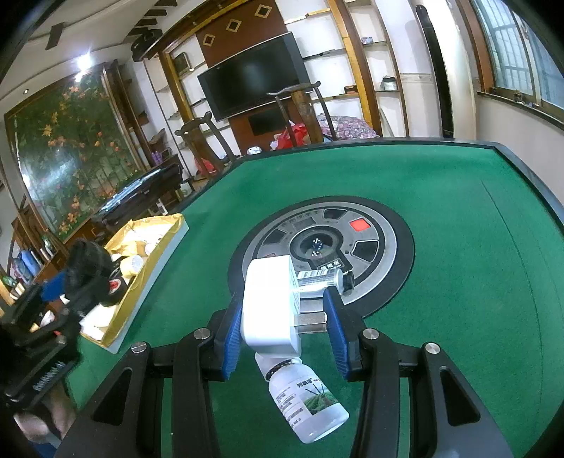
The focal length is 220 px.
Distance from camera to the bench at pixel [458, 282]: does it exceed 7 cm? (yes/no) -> Yes.
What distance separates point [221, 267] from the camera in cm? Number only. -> 28.1
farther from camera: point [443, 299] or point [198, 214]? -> point [198, 214]
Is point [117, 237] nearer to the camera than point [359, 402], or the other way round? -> point [359, 402]
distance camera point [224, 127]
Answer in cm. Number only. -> 232.3
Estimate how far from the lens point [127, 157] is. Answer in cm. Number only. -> 234.3
